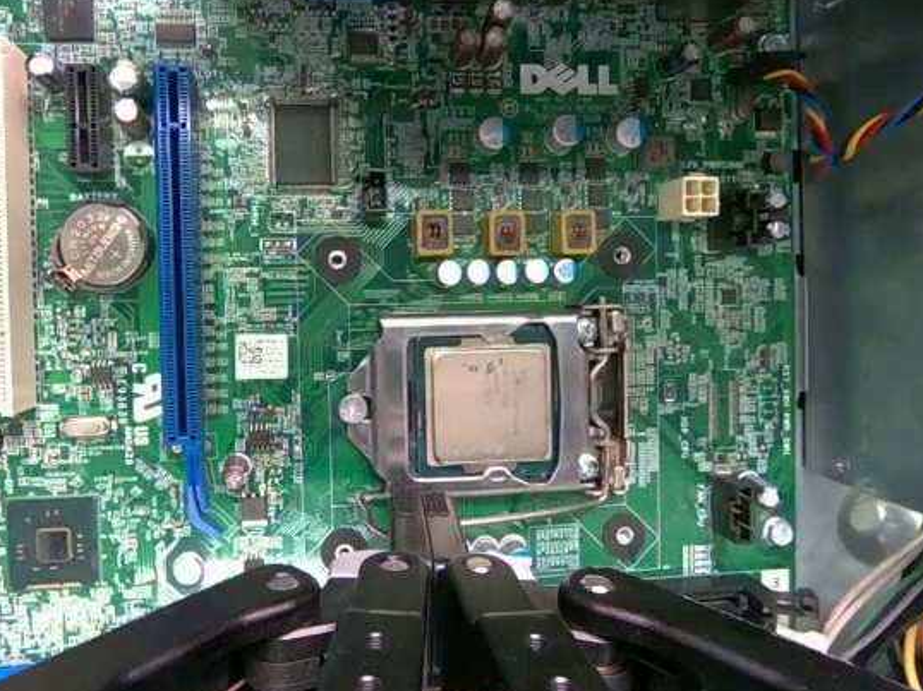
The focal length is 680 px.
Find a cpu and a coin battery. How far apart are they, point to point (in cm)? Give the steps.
Cpu: at (491, 407), depth ≈ 17.2 cm
Coin battery: at (103, 244), depth ≈ 16.1 cm
Offset in the image plane ≈ 10.2 cm
Depth offset = 17.2 − 16.1 = 1.1 cm
Total distance = √(offset in the image plane² + depth offset²) = √(10.2² + 1.1²) = 10.3 cm
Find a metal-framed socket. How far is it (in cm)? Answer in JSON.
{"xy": [390, 396], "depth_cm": 17.1}
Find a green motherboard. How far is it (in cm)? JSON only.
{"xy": [361, 105], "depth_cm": 17.3}
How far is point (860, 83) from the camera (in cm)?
17.2
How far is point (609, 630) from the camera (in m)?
0.10
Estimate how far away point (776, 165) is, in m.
0.18
